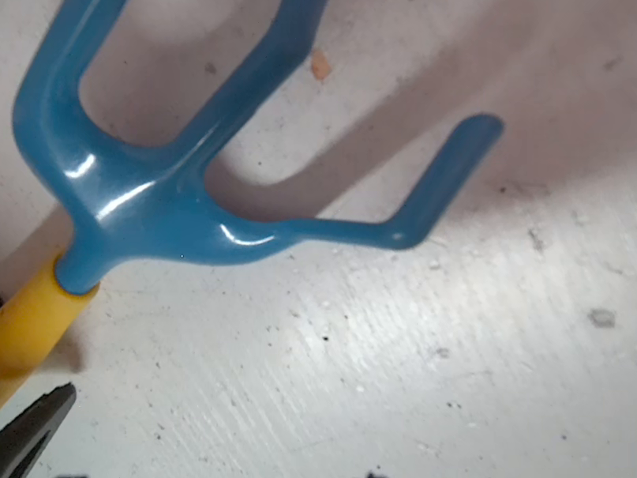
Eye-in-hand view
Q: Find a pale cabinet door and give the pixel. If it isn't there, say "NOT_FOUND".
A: NOT_FOUND
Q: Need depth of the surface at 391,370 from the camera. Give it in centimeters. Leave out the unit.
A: 14.9
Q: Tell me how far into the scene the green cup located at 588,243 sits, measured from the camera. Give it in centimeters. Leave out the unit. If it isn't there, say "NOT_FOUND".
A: NOT_FOUND
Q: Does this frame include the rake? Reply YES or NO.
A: YES
